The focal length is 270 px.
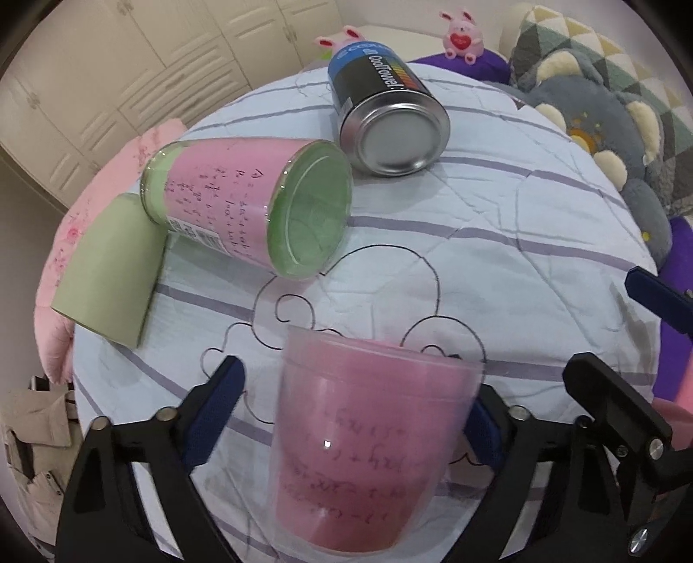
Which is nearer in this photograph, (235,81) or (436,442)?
(436,442)

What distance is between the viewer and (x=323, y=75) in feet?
0.804

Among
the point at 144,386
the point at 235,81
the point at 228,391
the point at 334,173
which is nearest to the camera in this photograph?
the point at 228,391

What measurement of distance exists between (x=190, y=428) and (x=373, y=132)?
14.9cm

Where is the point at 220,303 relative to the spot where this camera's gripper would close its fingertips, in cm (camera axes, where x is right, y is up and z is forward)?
(-7.2, 2.4, 1.9)

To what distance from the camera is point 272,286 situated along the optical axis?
145 mm

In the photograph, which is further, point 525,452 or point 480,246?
point 480,246

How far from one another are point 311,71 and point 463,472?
16.01 inches

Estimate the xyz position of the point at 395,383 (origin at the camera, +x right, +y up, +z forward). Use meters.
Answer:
(0.014, -0.025, 0.063)

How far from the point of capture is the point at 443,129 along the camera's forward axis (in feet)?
0.403

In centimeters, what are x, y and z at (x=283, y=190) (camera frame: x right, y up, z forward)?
(-2.1, 3.5, 9.2)

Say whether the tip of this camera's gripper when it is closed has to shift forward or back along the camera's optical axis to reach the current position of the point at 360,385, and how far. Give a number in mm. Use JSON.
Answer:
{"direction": "back", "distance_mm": 68}

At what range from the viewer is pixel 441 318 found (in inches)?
4.57

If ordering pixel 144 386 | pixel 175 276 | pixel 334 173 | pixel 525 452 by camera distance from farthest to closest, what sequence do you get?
1. pixel 175 276
2. pixel 144 386
3. pixel 334 173
4. pixel 525 452

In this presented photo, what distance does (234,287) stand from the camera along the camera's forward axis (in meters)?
0.152

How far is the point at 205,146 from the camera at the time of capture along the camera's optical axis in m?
0.115

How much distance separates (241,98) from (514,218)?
338 mm

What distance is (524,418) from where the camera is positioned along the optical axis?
6.5 centimetres

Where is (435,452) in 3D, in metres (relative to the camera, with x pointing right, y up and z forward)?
(0.029, -0.051, 0.066)

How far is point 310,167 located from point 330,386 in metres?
0.081

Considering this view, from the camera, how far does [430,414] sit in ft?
0.210

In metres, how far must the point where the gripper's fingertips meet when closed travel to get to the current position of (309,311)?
0.027

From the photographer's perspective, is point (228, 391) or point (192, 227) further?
point (192, 227)

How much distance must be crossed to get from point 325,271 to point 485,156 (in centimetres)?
13.2

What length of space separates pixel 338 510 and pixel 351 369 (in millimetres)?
46

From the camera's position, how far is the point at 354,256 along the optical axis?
0.140 m

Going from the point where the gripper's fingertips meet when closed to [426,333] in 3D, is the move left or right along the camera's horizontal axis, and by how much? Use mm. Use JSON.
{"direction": "right", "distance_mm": 39}
